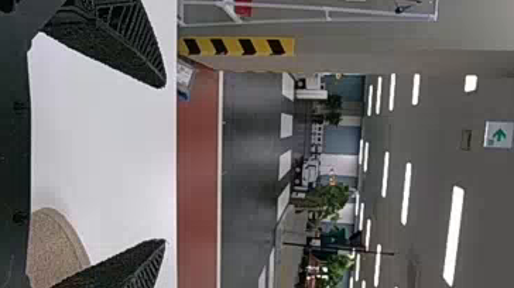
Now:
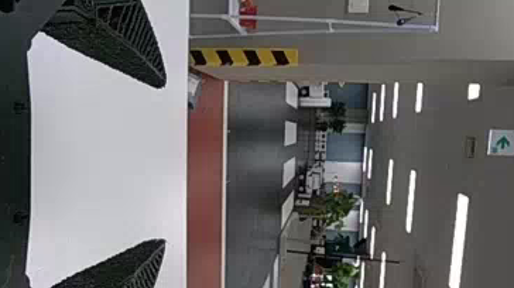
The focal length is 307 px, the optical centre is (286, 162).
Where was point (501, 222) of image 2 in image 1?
[496, 214]
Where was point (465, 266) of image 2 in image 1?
[459, 257]
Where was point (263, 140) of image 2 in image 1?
[258, 132]
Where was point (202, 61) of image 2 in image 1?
[196, 50]
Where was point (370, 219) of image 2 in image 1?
[366, 212]
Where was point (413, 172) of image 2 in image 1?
[408, 165]
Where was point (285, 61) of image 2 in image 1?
[281, 50]
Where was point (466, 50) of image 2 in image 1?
[465, 40]
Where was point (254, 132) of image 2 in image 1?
[250, 123]
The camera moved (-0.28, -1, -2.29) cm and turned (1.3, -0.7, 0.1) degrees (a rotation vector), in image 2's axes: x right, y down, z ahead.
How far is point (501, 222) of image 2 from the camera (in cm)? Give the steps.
In image 1: (496, 214)
Lens distortion: small
With the camera's turn undone = (496, 214) rotated by (-1.3, 0.7, -0.1) degrees = (503, 221)
Disparity in x = 503 - 501 = 2 px, too small to triangulate
Estimated depth: about 291.2 cm
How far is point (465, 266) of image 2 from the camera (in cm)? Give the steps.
In image 1: (459, 257)
Lens distortion: small
With the camera's turn undone = (459, 257) rotated by (-1.3, 0.7, -0.1) degrees = (465, 265)
Disparity in y = 265 - 266 = -1 px, too small to triangulate
Estimated depth: about 360.6 cm
